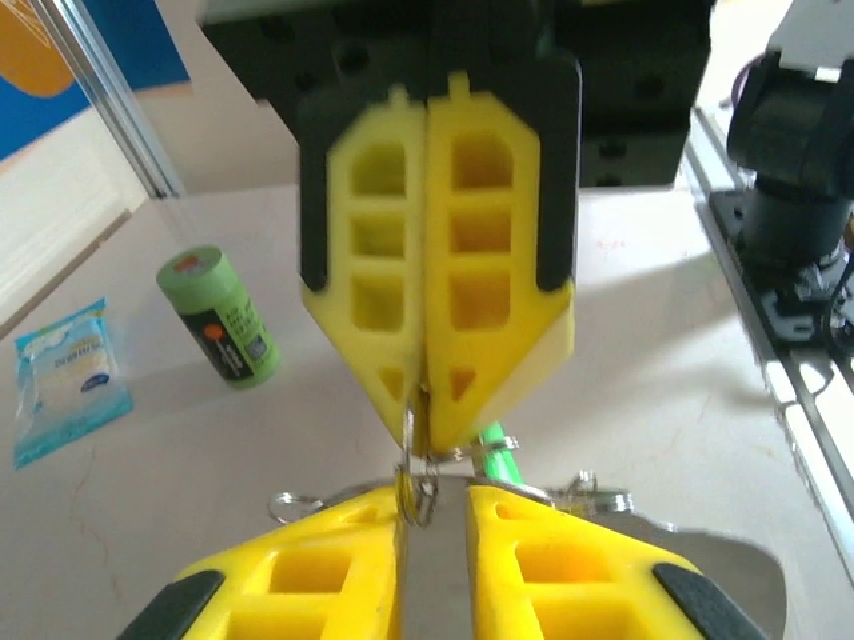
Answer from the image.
Q: In cm, what is the displacement from the camera's optical center to the green cylinder? Use the axes x right, y down, z forward.
A: [-15.6, -2.5, 35.8]
Q: From the gripper camera's point of view, where exactly is the blue packet? Please answer with x, y, z in cm using the axes x right, y down, z forward.
A: [-30.4, 6.1, 44.5]
